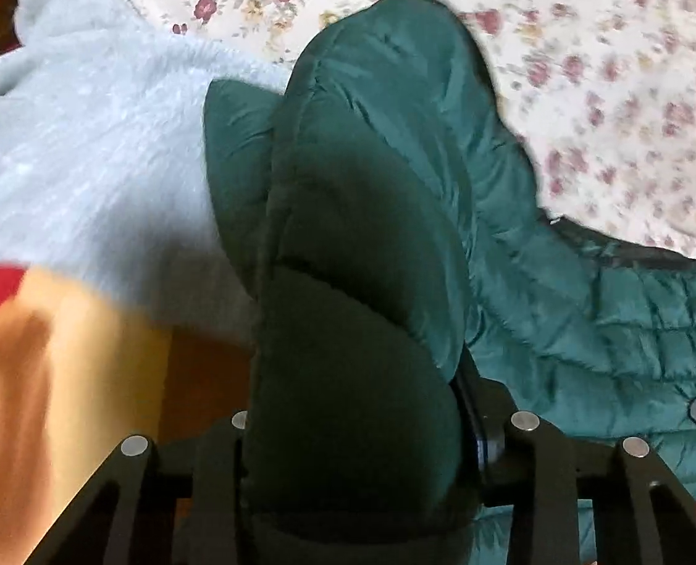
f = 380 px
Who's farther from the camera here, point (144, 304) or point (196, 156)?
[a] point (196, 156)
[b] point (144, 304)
a
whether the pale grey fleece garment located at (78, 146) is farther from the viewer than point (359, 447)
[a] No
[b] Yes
b
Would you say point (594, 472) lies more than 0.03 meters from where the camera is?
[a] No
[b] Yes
b
